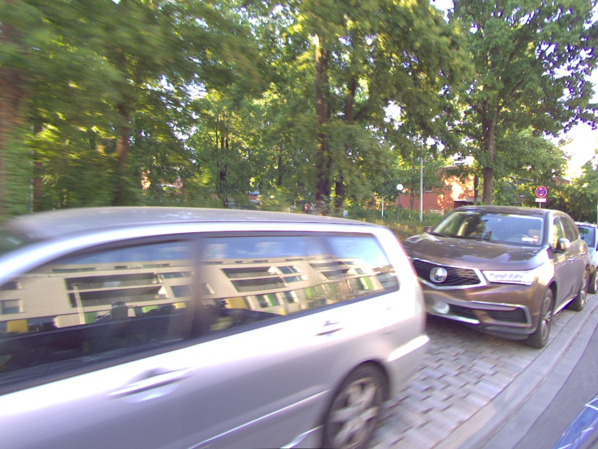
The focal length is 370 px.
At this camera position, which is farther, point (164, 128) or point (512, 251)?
point (164, 128)

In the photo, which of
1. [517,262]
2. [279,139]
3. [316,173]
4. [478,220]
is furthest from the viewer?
[316,173]

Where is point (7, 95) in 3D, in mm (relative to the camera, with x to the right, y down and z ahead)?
(-3344, -1428, 4238)

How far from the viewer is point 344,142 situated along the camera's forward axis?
24.7 feet

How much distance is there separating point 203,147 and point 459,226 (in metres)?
17.0

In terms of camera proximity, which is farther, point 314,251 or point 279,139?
point 279,139

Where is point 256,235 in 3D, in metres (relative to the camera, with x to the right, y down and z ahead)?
(-0.22, 0.06, 1.95)

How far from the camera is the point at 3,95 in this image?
422 cm

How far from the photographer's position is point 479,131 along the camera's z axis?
14744mm

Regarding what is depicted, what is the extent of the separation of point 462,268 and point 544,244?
1266 millimetres

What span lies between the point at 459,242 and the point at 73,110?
207 inches

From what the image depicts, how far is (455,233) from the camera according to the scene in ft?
18.0

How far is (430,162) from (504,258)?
3986cm

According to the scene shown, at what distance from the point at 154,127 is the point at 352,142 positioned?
4.19 meters

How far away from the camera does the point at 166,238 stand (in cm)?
162

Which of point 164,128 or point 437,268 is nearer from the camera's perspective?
point 437,268

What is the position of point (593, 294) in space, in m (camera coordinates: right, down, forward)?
(6.08, 1.39, 7.67)

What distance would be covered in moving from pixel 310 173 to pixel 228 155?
1382 cm

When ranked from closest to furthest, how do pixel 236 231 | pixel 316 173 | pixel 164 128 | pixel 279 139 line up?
pixel 236 231
pixel 164 128
pixel 279 139
pixel 316 173

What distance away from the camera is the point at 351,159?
33.6 feet

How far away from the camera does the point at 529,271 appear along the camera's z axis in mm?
4176

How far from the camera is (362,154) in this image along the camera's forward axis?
843 centimetres

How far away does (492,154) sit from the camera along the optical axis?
13.6 m
